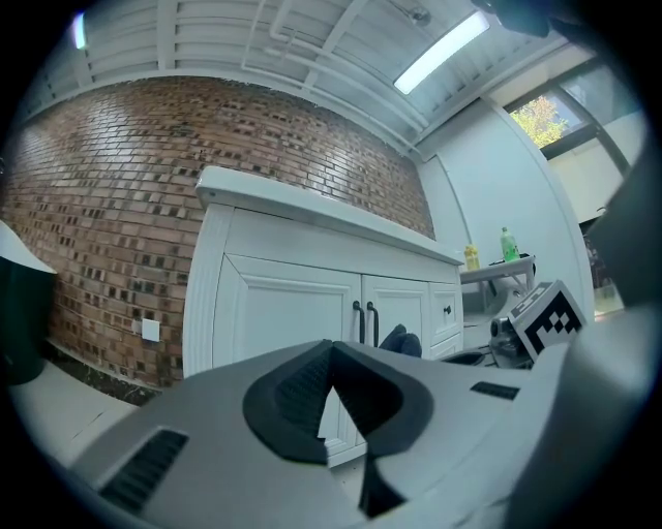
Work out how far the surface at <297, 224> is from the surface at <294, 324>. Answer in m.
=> About 0.201 m
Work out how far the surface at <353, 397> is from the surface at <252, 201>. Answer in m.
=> About 0.303 m
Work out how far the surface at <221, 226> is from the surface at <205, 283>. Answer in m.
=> About 0.105 m
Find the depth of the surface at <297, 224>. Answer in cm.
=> About 31.9 cm
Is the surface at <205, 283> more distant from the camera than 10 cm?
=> Yes
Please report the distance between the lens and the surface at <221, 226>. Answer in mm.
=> About 248 mm
